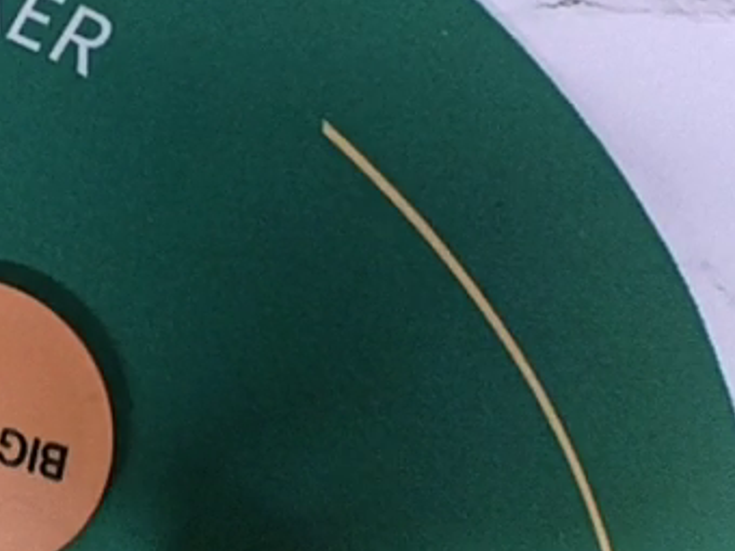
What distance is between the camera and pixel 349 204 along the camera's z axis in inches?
4.71

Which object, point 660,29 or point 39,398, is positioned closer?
point 39,398

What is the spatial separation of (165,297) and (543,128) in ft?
0.231

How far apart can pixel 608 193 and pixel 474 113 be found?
29 mm

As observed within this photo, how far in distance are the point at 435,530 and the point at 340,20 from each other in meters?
0.087

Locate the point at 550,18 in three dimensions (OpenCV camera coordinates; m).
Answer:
(0.035, -0.047, 0.131)

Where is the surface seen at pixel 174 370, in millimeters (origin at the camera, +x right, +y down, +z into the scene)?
(-30, 15, 114)

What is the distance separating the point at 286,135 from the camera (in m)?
0.118

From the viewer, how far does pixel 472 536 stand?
12.3 centimetres

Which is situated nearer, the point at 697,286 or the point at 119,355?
the point at 119,355

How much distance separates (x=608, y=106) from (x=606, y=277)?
0.032 metres

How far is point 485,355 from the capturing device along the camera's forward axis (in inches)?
4.88

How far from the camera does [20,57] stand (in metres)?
0.109

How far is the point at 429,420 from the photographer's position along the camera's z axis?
0.122 m

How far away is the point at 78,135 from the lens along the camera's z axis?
0.111 meters

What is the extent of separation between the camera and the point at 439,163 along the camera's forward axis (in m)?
0.123

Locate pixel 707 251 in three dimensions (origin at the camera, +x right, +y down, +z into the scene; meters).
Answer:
(0.067, -0.005, 0.137)

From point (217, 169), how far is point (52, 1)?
0.133 feet

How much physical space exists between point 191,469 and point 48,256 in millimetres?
41

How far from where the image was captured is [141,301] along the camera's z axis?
113 millimetres
